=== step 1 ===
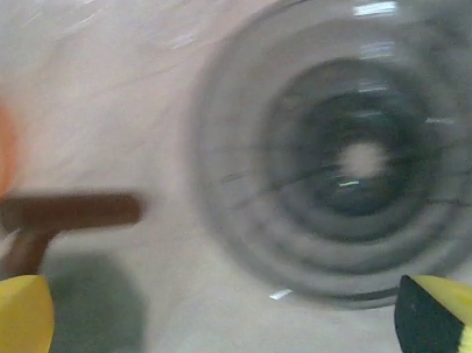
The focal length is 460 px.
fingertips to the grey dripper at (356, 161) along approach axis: 13 centimeters.
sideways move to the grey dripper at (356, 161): Right by 7 centimeters.
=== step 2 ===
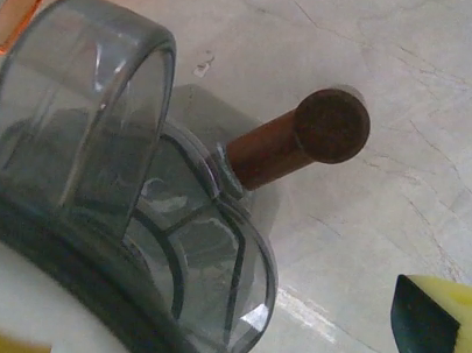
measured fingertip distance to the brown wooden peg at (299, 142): 4 centimeters.
